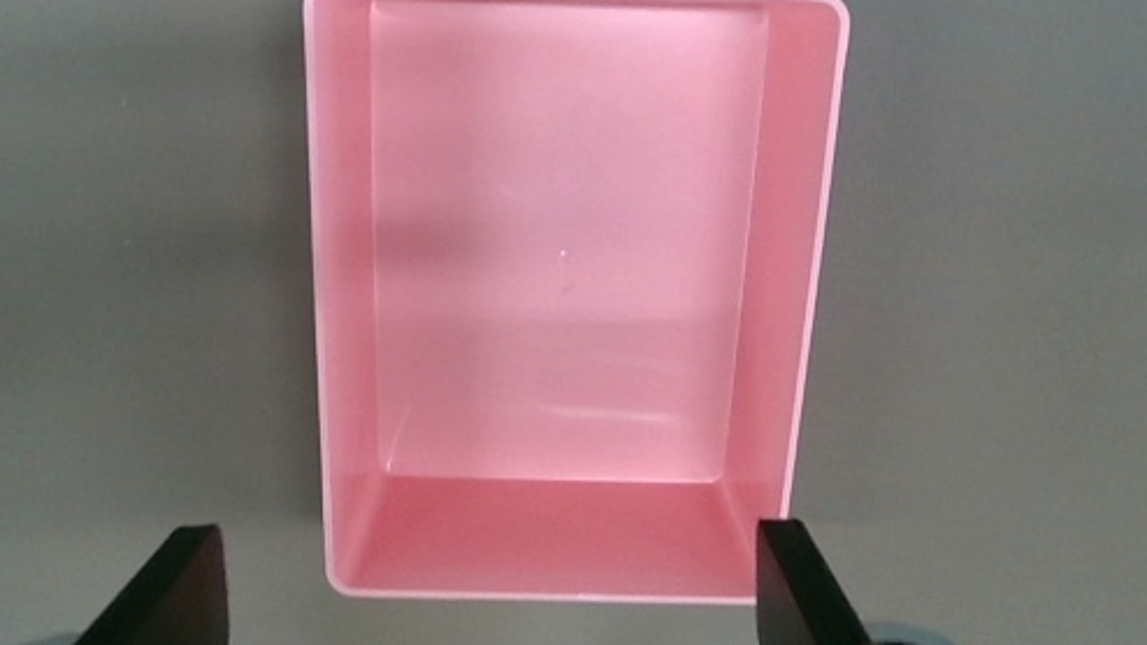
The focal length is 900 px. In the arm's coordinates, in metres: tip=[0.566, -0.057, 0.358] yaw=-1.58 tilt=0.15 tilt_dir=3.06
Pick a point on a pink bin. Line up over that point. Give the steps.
Pink bin: pixel (574, 177)
Going straight down, the gripper lands at: (532, 149)
Error right in the picture ≈ 0.024 m
Error up in the picture ≈ -0.017 m
Picture right, in the arm's axes = (cos(yaw), sin(yaw)) = (cos(-1.58), sin(-1.58)) = (-0.009, -1.000)
Picture up, in the arm's axes = (-sin(yaw), cos(yaw)) = (1.000, -0.009)
Move = error right × picture right + error up × picture up = 0.024 × (-0.009, -1.000) + (-0.017) × (1.000, -0.009) = (-0.017, -0.024) m
Goal = tip + move = (0.566, -0.057) + (-0.017, -0.024) = (0.549, -0.081) m
Length of the move = √((-0.017)² + (-0.024)²) = 0.029 m
Lined up already (within 0.02 m)? 0.029 ≥ 0.02, so no
